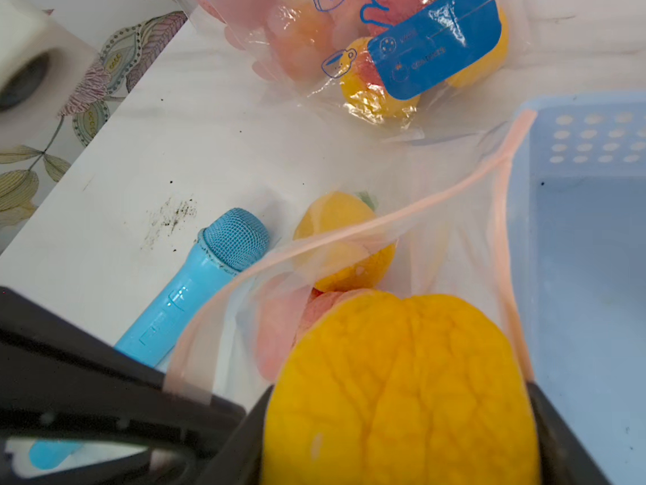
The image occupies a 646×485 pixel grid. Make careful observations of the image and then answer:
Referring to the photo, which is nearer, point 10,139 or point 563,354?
point 10,139

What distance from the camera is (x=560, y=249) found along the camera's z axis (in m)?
0.229

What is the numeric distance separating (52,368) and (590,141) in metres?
0.252

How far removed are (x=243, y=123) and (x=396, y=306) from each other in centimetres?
34.1

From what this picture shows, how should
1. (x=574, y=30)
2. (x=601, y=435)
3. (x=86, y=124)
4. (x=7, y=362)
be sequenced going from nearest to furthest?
(x=7, y=362) < (x=601, y=435) < (x=574, y=30) < (x=86, y=124)

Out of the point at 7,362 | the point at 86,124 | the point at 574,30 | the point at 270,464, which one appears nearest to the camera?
the point at 270,464

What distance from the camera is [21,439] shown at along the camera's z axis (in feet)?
0.306

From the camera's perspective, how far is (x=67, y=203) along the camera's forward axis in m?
0.469

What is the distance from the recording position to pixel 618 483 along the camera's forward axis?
0.194 m

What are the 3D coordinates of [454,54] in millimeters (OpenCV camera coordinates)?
(89, -120, 236)

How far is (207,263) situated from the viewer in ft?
0.995

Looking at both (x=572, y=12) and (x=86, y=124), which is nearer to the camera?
(x=572, y=12)

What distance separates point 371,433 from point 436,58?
0.236 meters

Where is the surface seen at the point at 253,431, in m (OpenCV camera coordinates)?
(-0.013, 0.035, 0.087)

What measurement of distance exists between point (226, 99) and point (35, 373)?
1.141ft

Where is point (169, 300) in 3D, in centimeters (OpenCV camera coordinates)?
(-11.0, 3.8, 32.3)

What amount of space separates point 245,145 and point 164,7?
27.7 centimetres

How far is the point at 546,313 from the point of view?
0.740ft

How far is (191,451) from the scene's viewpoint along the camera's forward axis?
113 millimetres

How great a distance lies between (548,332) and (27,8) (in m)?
0.261

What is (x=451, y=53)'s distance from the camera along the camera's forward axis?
23.6 cm

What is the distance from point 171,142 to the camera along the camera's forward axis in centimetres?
42.5

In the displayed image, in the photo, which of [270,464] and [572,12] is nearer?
[270,464]
